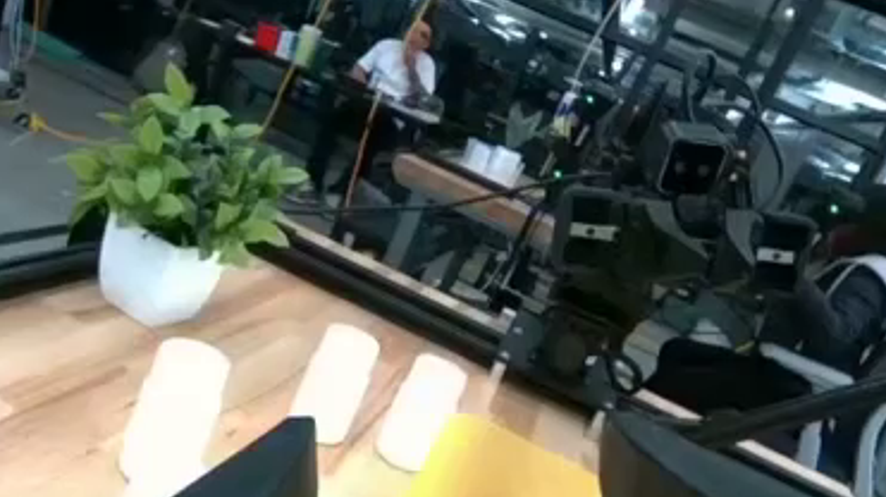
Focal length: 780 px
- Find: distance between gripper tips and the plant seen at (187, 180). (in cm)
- 44.8 centimeters
